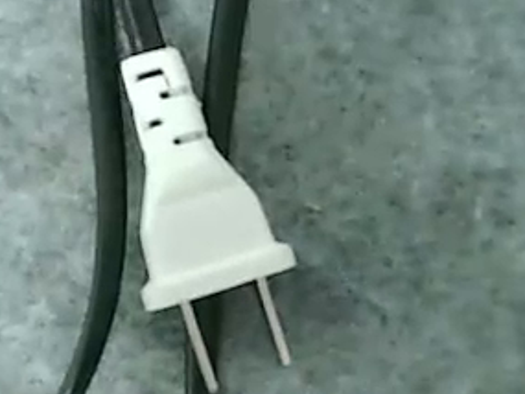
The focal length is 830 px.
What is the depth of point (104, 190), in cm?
11.9
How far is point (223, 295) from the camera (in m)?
0.122
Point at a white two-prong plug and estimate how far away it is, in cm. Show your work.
Position in the image: (210, 243)
Edge pixels: (141, 248), (248, 186)
Size in pixels = sqrt((248 - 141)^2 + (248 - 186)^2) = 124 px
Actual size ≈ 1.6 cm
Depth = focal length * actual size / size in pixels = 830 * 1.6 / 124 = 10.7 cm
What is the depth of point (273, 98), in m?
0.118
